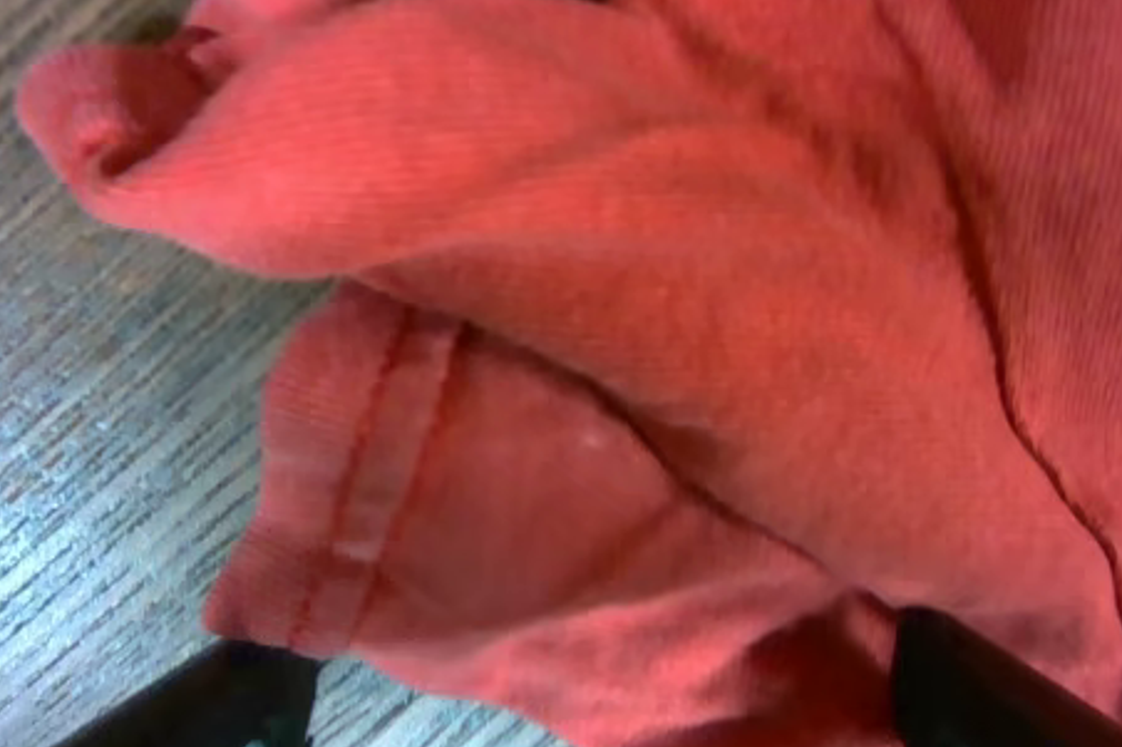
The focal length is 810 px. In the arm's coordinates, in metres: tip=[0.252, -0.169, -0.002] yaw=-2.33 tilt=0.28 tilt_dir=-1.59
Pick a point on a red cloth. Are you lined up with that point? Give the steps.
Red cloth: pixel (872, 251)
Going straight down, the gripper lands at: (618, 645)
Error right in the picture ~ 0.030 m
Error up in the picture ~ 0.045 m
Picture right, in the arm's axes = (cos(yaw), sin(yaw)) = (cos(-2.33), sin(-2.33)) = (-0.688, -0.725)
Picture up, in the arm's axes = (-sin(yaw), cos(yaw)) = (0.725, -0.688)
Move = error right * picture right + error up * picture up = 0.030 * (-0.688, -0.725) + 0.045 * (0.725, -0.688) = (0.012, -0.053) m
Goal = tip + move = (0.252, -0.169) + (0.012, -0.053) = (0.264, -0.222) m
Distance to move = sqrt(0.012**2 + (-0.053)**2) = 0.054 m
Lined up (within 0.02 m)? 0.054 >= 0.02, so no
